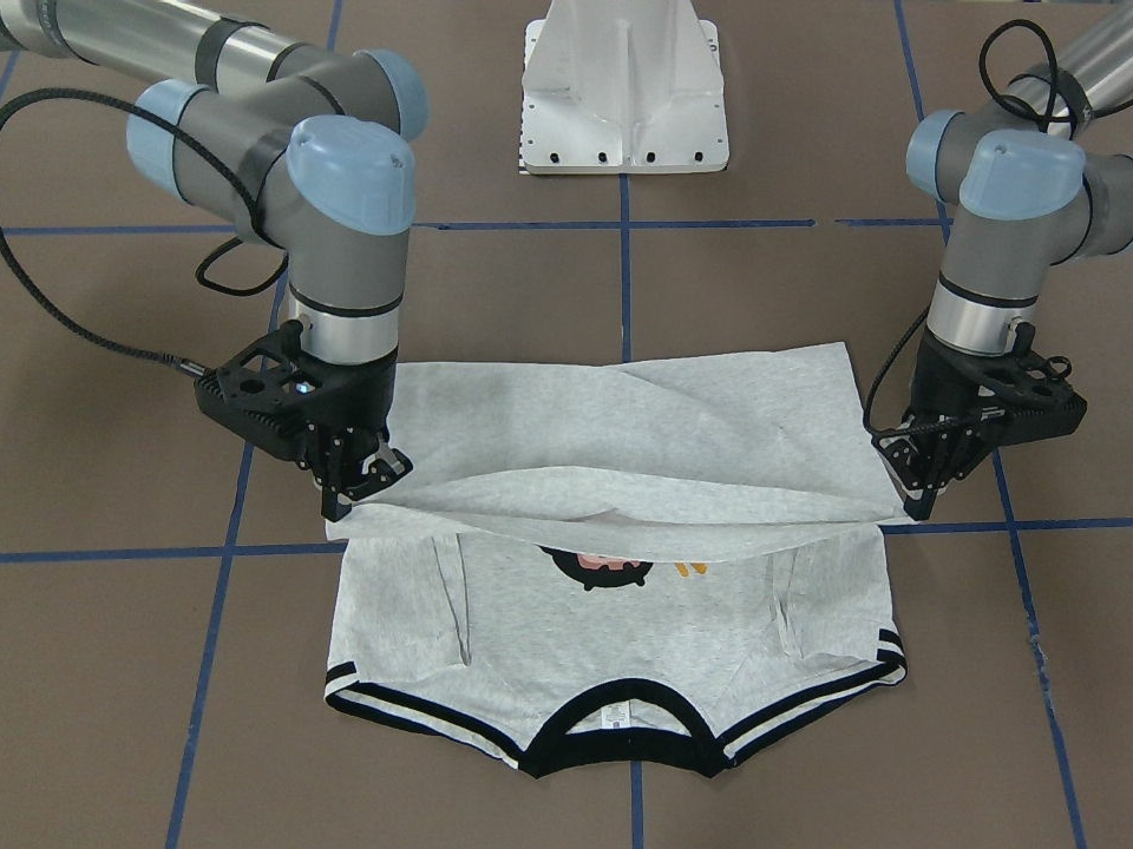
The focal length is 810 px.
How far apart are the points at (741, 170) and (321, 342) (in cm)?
64.3
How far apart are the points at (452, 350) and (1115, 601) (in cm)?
75.3
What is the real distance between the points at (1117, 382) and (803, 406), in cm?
36.7
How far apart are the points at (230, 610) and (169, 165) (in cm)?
44.4
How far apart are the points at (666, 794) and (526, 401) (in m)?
0.417
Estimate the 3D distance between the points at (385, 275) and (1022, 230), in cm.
43.7
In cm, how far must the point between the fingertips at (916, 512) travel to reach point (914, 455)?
6.6
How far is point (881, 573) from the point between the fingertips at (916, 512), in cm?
9.1
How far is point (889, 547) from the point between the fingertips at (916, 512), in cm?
9.3
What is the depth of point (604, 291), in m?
0.958
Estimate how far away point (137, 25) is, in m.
0.649
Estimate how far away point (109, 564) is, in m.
0.801
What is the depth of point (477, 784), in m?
0.730
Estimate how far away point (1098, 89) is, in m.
0.720
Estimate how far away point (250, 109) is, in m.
0.545
